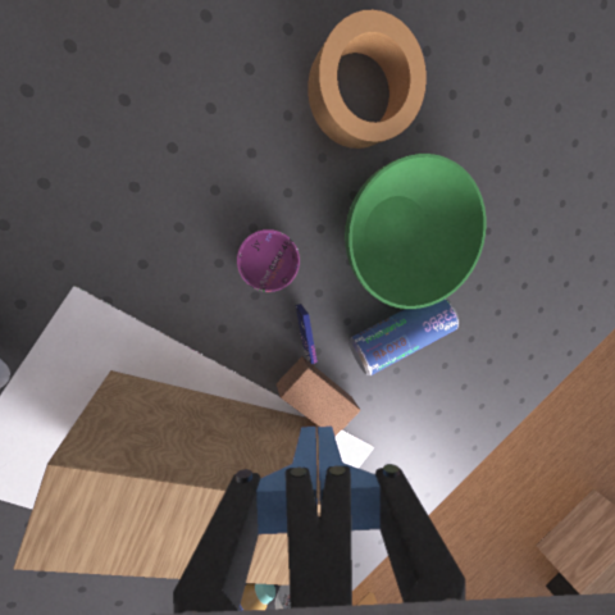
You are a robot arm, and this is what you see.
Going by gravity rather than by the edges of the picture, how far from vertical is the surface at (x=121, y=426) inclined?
approx. 0 deg
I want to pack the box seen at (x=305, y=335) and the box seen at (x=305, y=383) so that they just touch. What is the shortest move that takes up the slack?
approx. 0.8 cm
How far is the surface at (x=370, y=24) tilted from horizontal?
approx. 1 deg
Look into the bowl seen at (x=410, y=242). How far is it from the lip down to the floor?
approx. 5.8 cm
